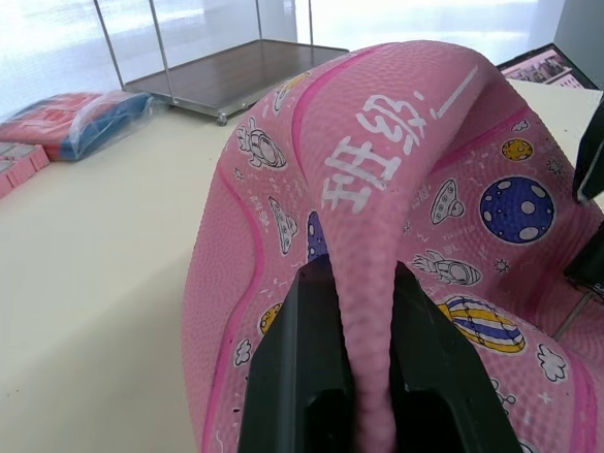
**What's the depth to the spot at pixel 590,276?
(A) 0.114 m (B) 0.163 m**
(A) 0.114 m

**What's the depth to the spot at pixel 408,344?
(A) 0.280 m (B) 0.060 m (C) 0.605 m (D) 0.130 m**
(B) 0.060 m

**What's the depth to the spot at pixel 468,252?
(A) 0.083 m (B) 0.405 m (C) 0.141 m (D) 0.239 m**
(C) 0.141 m

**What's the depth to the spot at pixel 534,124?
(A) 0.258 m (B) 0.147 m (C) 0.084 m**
(B) 0.147 m

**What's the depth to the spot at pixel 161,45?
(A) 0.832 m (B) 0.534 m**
(B) 0.534 m

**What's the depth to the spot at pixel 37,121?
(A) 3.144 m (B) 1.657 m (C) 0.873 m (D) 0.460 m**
(D) 0.460 m

